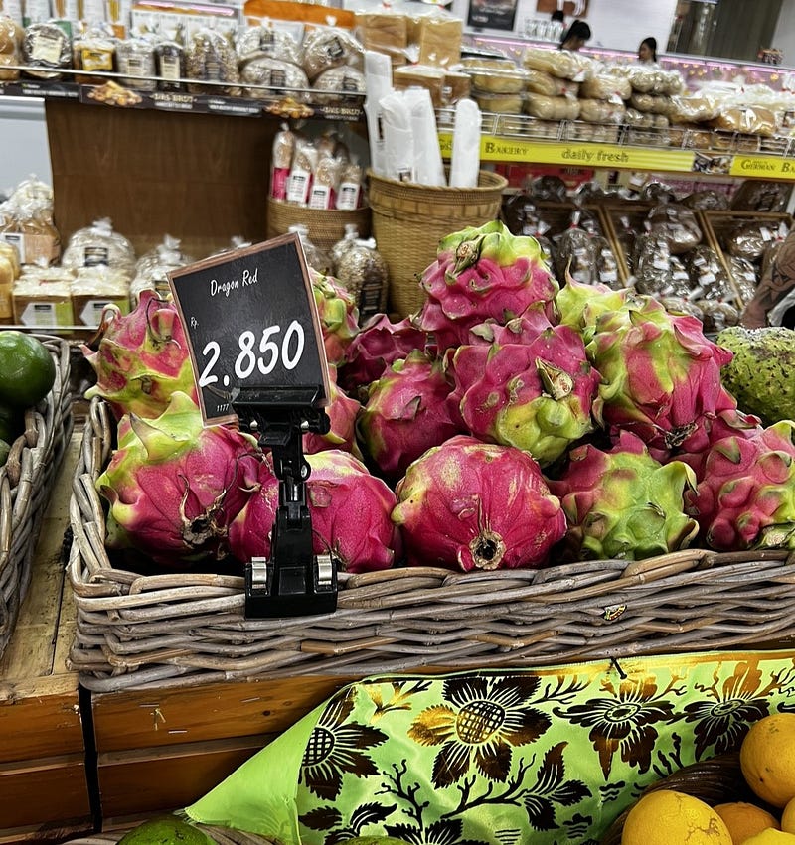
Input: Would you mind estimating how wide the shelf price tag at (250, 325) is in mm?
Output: 76
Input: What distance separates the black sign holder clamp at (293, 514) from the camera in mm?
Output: 651
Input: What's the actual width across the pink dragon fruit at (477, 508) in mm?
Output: 99
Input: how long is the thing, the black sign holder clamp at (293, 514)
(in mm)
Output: 128
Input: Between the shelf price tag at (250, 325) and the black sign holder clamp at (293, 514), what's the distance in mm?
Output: 112
